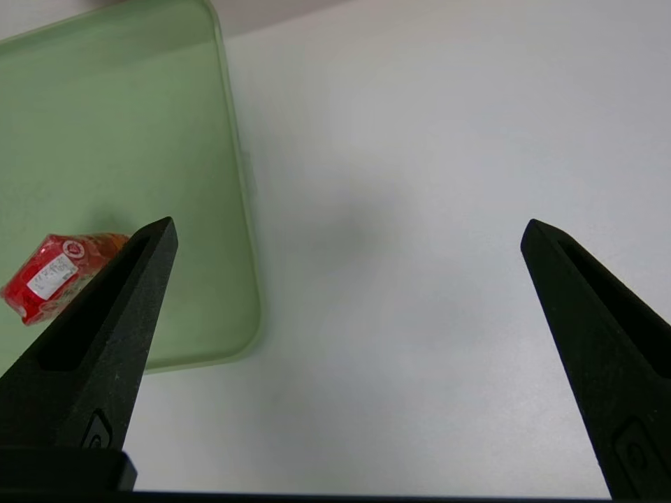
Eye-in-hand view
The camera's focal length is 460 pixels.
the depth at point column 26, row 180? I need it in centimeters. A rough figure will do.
34 cm
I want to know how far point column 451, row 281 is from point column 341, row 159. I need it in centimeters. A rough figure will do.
11 cm
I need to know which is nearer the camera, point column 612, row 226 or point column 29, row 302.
Point column 29, row 302
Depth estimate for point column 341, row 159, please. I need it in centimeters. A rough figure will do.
31 cm
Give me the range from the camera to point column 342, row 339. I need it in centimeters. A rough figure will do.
30 cm
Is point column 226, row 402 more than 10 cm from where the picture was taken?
Yes
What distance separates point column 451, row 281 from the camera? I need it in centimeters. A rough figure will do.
29 cm
